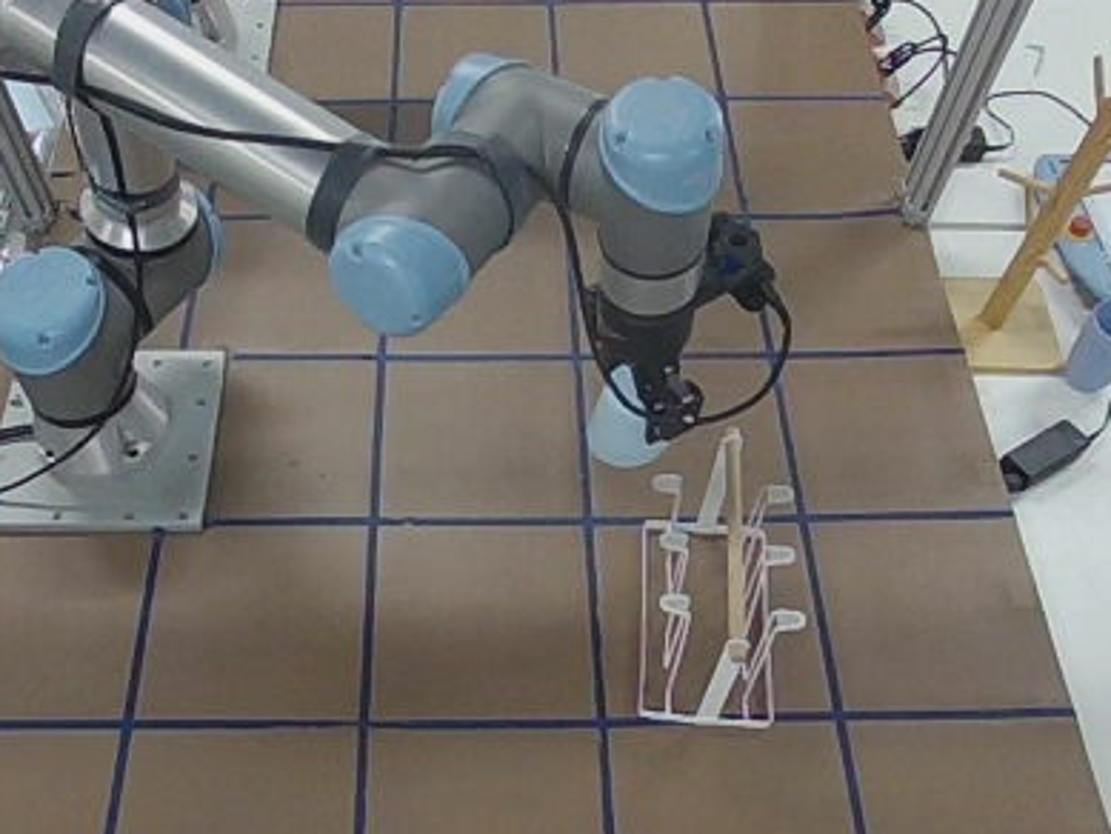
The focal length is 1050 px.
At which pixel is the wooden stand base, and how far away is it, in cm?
(1012, 318), 139.6 cm
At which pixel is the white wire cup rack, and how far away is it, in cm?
(706, 621), 111.6 cm
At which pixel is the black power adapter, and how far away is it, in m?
(1066, 441), 1.301 m
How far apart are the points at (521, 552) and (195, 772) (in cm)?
41.1
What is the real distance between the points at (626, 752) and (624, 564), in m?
0.215
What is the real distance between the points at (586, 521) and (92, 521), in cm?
55.2
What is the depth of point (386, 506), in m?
1.190
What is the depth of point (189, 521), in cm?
117.9
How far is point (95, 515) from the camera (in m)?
1.177
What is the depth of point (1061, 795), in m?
1.018
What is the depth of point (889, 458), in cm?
121.9
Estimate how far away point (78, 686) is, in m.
1.084
